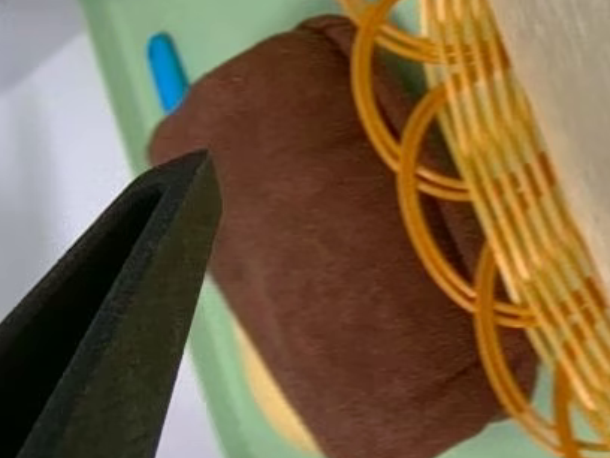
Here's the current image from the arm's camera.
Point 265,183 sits 267 mm from the camera.
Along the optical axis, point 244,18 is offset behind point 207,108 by 77 mm.
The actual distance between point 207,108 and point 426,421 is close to 105 mm.
